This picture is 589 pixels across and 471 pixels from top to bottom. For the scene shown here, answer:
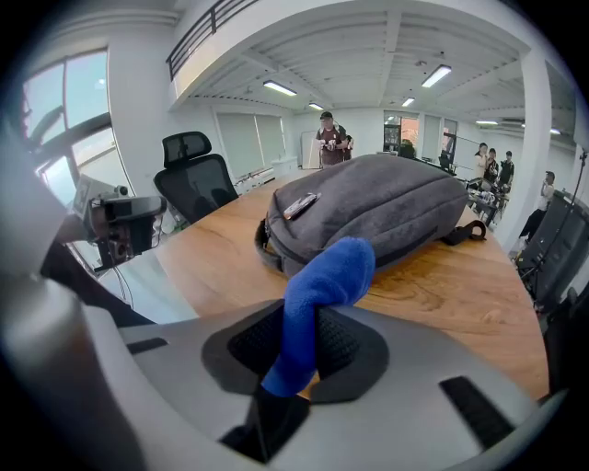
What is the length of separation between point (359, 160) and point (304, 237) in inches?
8.58

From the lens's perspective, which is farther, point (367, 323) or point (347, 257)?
point (347, 257)

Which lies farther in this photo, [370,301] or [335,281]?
[370,301]

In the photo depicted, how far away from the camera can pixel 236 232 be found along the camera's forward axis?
382 millimetres

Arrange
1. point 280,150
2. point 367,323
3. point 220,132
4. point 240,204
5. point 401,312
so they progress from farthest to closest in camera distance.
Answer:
point 280,150, point 220,132, point 240,204, point 401,312, point 367,323

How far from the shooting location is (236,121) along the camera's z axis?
335.1 cm

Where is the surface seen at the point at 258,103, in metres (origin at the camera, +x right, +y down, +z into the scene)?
(-1.265, -4.382, 3.679)

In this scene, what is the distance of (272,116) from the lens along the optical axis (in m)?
4.460

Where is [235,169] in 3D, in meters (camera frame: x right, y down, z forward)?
(-1.782, -1.839, 3.756)

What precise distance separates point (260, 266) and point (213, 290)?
0.100 m

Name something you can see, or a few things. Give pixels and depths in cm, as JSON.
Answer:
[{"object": "blue fleecy cloth", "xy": [317, 295], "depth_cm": 9.3}]

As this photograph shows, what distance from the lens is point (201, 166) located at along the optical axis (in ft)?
2.574

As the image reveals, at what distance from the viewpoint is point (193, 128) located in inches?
94.23

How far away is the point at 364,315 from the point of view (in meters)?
0.070

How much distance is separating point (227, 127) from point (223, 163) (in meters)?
3.548

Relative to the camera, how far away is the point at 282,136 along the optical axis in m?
5.152

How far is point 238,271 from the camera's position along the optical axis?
25.7 cm

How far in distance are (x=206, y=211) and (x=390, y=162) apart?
0.953 metres
